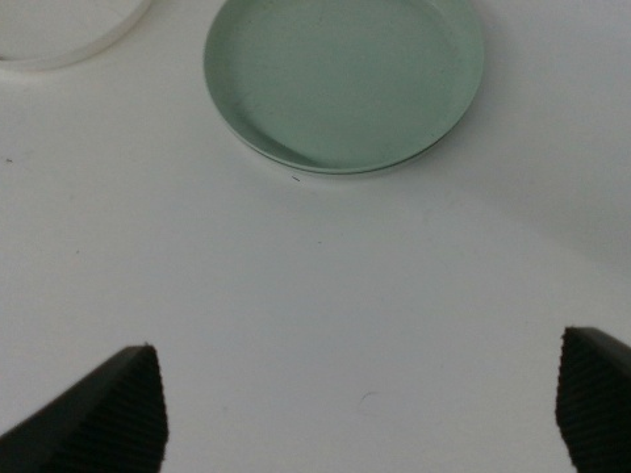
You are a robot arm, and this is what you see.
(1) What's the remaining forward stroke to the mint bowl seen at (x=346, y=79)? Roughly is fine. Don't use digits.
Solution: thirty-two centimetres
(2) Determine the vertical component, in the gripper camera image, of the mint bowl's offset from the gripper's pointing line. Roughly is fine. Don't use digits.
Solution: three centimetres up
